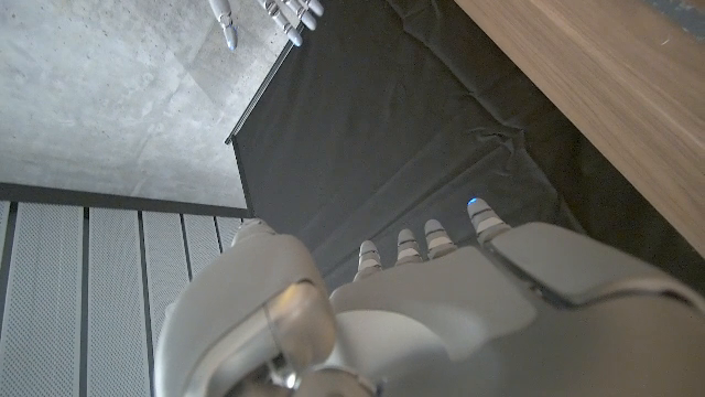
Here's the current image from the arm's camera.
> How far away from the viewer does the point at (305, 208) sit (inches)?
30.4 inches, roughly.
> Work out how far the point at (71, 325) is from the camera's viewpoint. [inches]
The point at (71, 325) sits about 34.5 inches away.
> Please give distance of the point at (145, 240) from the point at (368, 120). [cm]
Just about 121.7 centimeters.
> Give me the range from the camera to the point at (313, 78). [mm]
It's 815 millimeters away.
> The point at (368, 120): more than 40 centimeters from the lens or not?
Yes.
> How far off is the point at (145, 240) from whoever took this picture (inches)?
It's 46.2 inches away.
